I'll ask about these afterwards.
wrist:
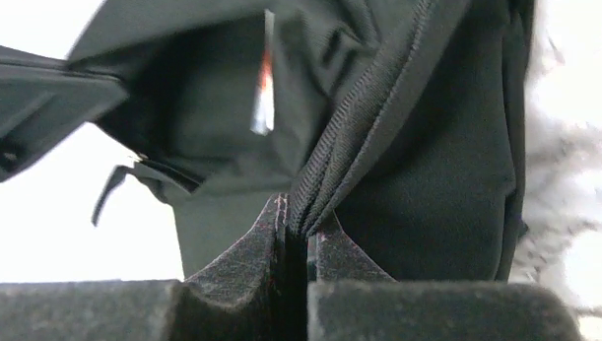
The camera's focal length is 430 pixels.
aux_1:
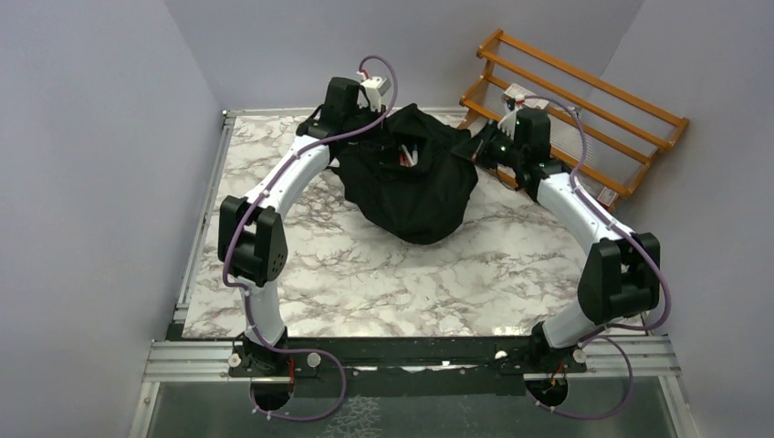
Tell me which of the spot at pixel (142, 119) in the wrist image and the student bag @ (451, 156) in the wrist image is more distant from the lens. The spot at pixel (142, 119) in the wrist image
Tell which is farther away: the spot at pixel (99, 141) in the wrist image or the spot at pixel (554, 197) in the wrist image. The spot at pixel (99, 141) in the wrist image
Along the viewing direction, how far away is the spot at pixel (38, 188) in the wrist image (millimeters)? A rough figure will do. 728 mm
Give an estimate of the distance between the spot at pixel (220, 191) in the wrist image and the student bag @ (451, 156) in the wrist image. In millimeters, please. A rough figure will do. 166 mm
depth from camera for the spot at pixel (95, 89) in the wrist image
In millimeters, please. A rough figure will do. 235 mm
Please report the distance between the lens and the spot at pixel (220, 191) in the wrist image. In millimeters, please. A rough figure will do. 309 mm
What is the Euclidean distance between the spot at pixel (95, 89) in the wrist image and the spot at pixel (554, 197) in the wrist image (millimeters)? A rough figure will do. 271 mm
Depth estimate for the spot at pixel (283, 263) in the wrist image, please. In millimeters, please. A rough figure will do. 86 mm
